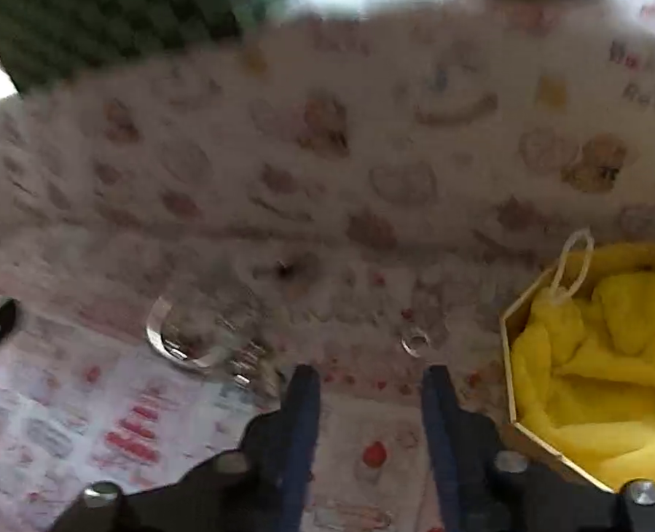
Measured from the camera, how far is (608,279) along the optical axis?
186 millimetres

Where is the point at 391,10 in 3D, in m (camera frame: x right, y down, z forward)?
(0.024, -0.103, 0.157)

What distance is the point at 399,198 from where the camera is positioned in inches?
9.09

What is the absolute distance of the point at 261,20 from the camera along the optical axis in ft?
0.558

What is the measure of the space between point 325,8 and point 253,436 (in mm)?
164

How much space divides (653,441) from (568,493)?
0.107 meters

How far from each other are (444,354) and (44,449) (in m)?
0.236

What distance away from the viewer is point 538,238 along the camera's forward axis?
22.1 cm

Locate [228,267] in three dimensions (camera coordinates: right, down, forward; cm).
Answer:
(-6.3, 0.1, 27.8)

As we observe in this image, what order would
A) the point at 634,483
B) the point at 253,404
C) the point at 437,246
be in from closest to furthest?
1. the point at 634,483
2. the point at 253,404
3. the point at 437,246

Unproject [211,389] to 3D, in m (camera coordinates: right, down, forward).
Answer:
(-0.062, 0.064, 0.223)

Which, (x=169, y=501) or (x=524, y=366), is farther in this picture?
(x=524, y=366)

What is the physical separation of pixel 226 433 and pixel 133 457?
2.16 inches

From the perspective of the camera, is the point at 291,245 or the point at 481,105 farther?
the point at 291,245

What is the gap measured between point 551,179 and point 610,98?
0.177 feet

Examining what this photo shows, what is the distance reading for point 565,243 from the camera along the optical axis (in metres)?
0.217

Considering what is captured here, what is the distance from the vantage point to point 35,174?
312mm

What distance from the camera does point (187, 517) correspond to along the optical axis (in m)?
0.064

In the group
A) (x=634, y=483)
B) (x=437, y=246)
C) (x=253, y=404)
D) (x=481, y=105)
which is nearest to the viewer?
(x=634, y=483)

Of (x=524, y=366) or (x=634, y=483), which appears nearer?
(x=634, y=483)

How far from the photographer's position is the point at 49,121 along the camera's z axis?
257 mm

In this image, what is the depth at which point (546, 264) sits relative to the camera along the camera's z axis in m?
0.231

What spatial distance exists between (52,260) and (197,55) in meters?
0.232
